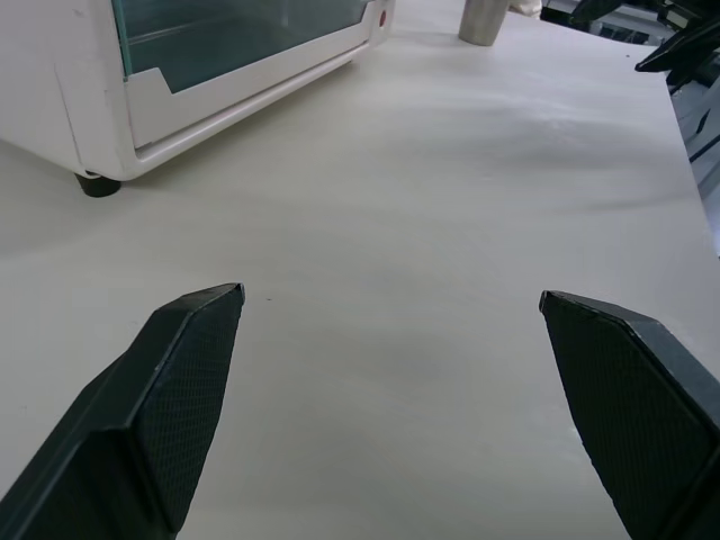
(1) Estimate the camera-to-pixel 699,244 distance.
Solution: 29.1 cm.
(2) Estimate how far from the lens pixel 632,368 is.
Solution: 6.9 cm.
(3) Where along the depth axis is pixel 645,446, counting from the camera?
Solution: 6.6 cm.
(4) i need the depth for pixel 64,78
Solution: 18.1 cm.
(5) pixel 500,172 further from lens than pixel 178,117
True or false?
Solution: True.
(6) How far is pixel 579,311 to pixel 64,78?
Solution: 20.8 cm.
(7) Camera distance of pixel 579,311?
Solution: 8.6 cm.
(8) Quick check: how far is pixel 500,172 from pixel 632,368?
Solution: 26.9 cm.
